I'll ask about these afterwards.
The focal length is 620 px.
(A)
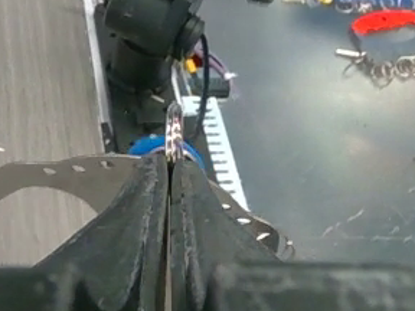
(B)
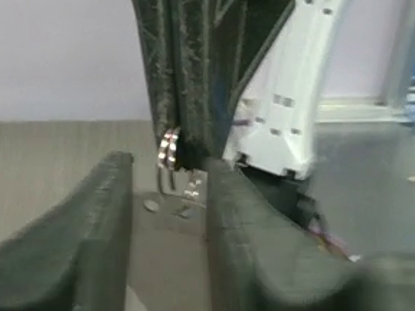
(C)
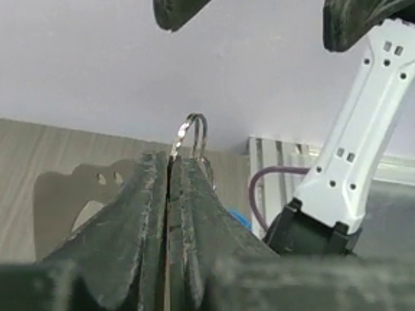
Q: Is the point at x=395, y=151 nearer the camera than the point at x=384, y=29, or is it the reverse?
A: the point at x=384, y=29
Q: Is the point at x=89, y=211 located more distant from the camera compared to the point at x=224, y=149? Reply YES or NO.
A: NO
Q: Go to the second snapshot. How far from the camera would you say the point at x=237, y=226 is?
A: 99 millimetres
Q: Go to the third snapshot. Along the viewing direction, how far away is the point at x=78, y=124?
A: 927 millimetres
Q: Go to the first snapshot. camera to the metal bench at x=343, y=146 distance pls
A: 686 millimetres
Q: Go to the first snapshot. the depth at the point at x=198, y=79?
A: 683 millimetres
